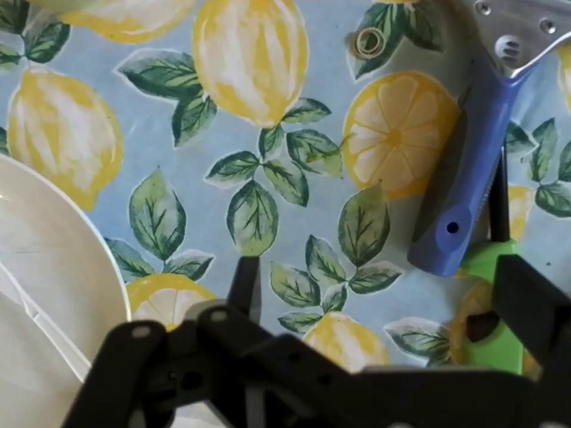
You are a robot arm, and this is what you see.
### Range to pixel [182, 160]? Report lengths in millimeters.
about 276 millimeters

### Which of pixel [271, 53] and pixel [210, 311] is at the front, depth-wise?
pixel [210, 311]

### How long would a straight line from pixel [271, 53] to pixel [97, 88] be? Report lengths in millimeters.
about 108 millimeters

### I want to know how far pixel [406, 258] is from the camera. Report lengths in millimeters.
about 286 millimeters

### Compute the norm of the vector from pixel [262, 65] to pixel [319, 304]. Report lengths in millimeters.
about 158 millimeters

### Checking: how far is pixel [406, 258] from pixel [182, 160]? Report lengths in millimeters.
about 158 millimeters

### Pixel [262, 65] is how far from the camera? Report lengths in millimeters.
about 264 millimeters

